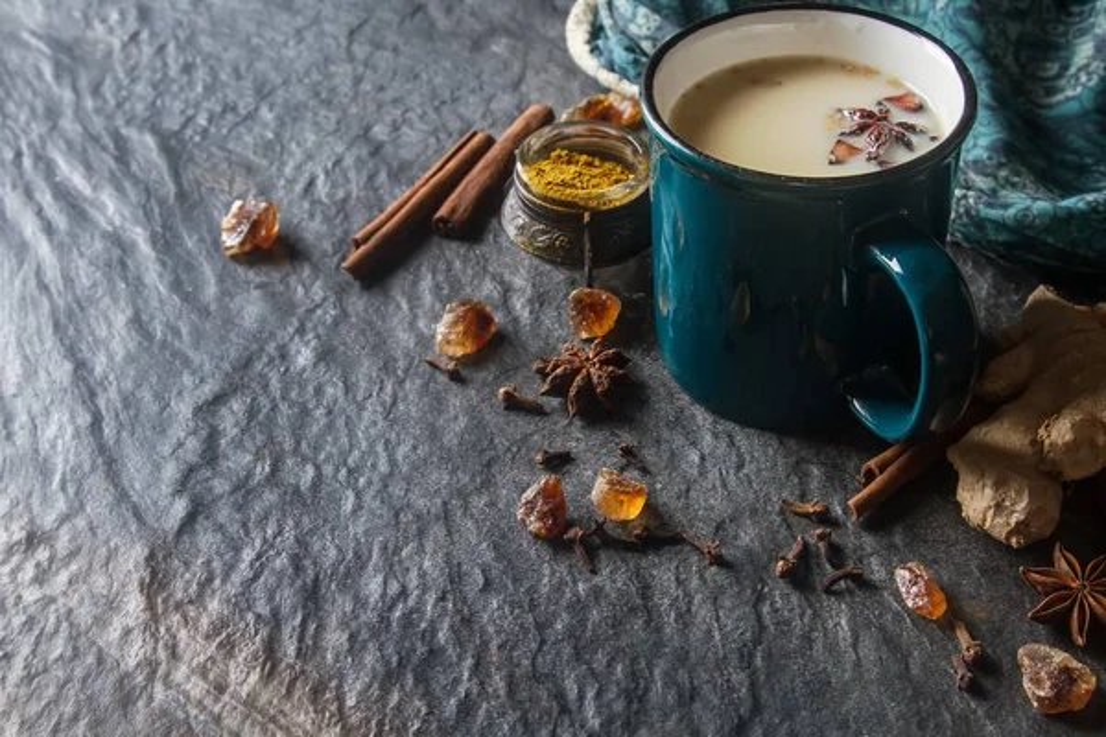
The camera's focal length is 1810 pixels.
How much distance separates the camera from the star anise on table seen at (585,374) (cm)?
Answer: approx. 52.3 cm
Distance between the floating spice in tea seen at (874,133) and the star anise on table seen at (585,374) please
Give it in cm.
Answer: approx. 11.1 cm
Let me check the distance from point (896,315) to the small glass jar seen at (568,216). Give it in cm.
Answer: approx. 12.5 cm
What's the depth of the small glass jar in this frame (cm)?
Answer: approx. 56.2 cm
